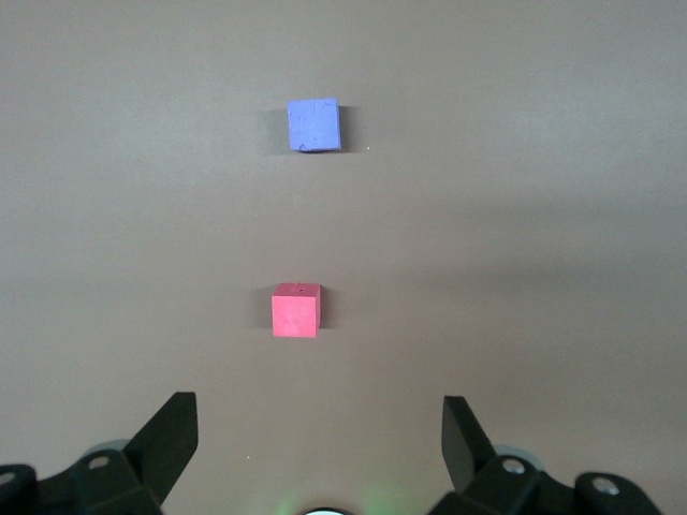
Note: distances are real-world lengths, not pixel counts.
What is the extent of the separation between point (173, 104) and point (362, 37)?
0.890 feet

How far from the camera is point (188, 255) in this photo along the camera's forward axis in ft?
2.02

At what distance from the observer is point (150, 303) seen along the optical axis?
63.5cm

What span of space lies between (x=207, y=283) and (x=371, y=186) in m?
0.28

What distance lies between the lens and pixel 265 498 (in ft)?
2.32

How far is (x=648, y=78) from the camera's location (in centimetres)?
53.9

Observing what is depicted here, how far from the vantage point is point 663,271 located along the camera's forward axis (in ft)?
1.95

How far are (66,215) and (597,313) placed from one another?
0.80m

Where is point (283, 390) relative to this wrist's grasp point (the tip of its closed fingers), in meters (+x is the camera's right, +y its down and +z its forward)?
(-0.090, 0.141, 0.496)

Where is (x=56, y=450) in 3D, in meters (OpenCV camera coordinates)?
(-0.494, 0.320, 0.701)

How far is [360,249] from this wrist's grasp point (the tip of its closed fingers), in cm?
44.8

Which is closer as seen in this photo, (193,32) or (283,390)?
(193,32)

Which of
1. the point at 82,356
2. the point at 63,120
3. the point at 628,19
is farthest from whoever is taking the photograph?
the point at 82,356

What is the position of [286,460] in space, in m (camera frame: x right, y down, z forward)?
(-0.101, 0.331, 0.690)

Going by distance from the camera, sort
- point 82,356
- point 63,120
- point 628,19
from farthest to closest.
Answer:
point 82,356 > point 63,120 > point 628,19

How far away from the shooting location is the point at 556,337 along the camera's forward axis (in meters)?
0.62

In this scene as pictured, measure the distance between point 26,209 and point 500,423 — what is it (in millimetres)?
794

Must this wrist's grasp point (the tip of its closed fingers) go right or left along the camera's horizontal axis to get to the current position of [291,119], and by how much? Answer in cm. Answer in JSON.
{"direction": "left", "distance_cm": 5.8}

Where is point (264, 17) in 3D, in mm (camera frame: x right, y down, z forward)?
(-107, -319, 539)

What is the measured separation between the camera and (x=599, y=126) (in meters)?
0.55

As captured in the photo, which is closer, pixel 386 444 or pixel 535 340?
pixel 535 340

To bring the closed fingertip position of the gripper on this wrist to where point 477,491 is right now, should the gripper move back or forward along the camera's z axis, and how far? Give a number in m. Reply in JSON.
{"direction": "back", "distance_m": 0.070}

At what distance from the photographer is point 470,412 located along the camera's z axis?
0.14 meters

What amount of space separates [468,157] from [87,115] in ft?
1.75

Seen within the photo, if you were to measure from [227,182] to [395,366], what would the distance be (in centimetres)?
37.2

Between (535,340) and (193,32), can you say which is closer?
(193,32)

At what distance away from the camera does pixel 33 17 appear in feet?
1.80
